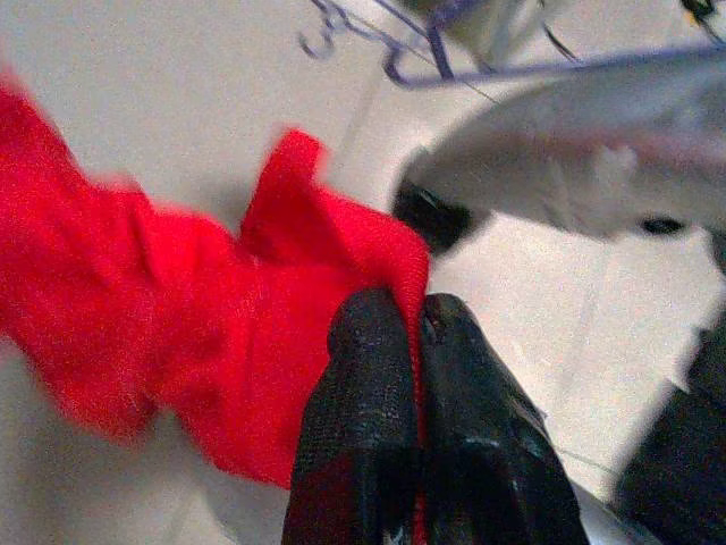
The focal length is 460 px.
**Question:** Of the spot at x=356, y=122 and the spot at x=503, y=170, which has the smaller depth?
**Answer:** the spot at x=503, y=170

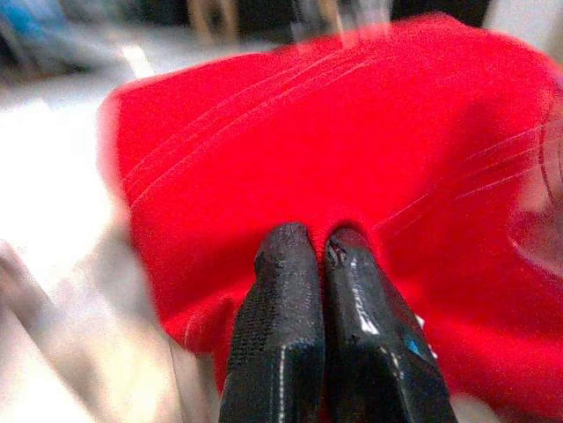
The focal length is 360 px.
**Question:** Of the spot at x=332, y=310 and the spot at x=236, y=25, which has the smaller depth?
**Answer:** the spot at x=332, y=310

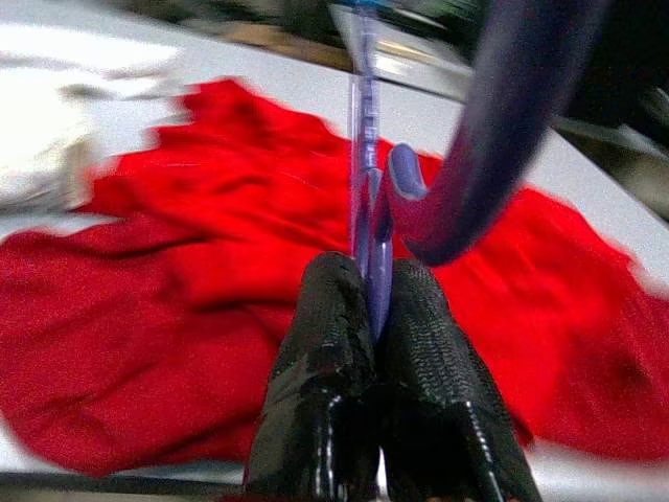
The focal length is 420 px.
**Question:** Of the spot at x=523, y=482 and the spot at x=201, y=240, which has the smaller depth?
**Answer:** the spot at x=523, y=482

